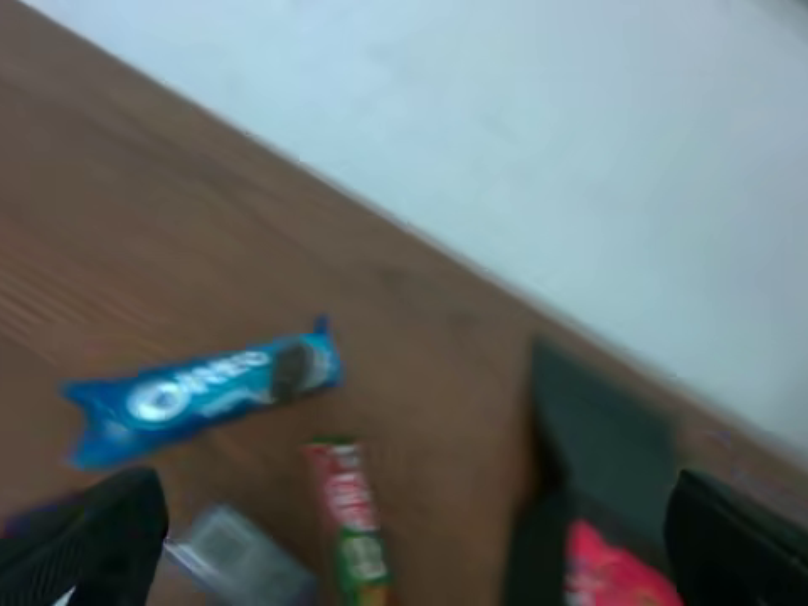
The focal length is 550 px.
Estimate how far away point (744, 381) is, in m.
0.682
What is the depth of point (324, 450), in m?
0.383
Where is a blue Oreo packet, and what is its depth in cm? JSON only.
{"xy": [147, 409], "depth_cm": 32.3}
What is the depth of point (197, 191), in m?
0.512
